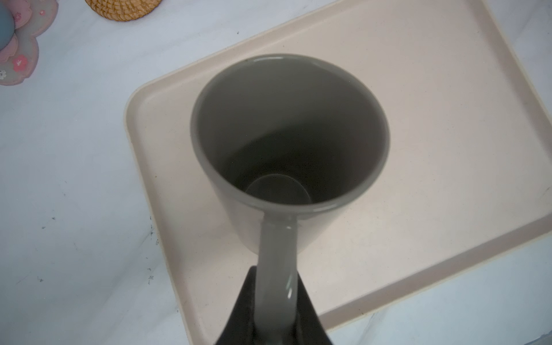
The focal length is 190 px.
[request] Depth to pixel 114,86, please. (in cm)
[reply] 21
[request] Give me the direct distance from pixel 351,317 to pixel 438,120. (in cm)
[reply] 20
[request] How much distance lies between pixel 142,38 and pixel 114,86, point to point, in cm?
[reply] 6
[request] Work out how far pixel 142,38 is from the camera's viewpoint. (in cm)
[reply] 22
